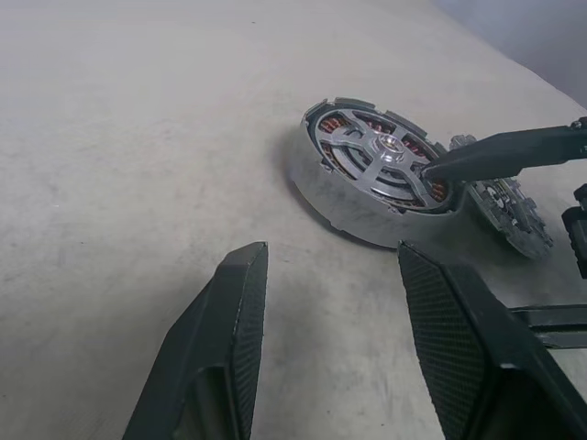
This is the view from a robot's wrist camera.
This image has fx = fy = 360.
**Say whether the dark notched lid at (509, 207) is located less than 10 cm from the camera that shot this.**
No.

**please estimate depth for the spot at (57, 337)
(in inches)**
3.8 in.

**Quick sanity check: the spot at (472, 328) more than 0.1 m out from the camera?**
No.

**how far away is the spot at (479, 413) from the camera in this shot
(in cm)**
6.2 cm.

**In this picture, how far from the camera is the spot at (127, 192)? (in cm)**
13.4 cm.

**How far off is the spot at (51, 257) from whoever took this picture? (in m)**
0.109 m.

